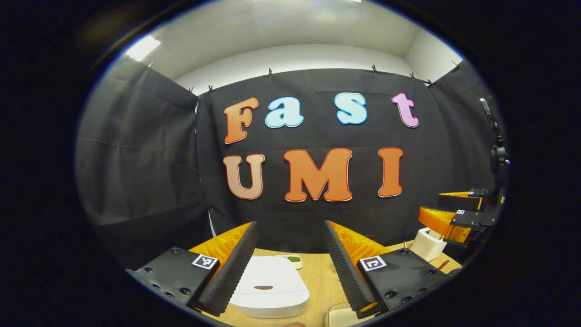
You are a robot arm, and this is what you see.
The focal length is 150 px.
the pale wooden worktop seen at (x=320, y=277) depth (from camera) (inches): 18.9
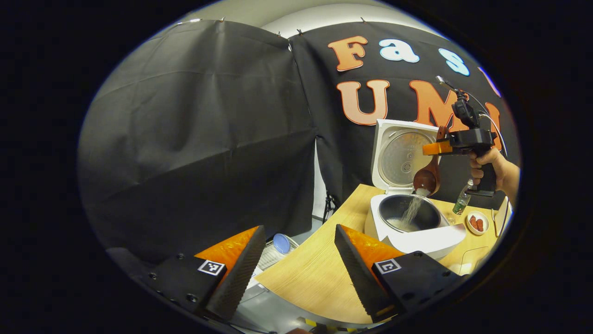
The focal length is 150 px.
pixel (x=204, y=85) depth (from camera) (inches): 15.3
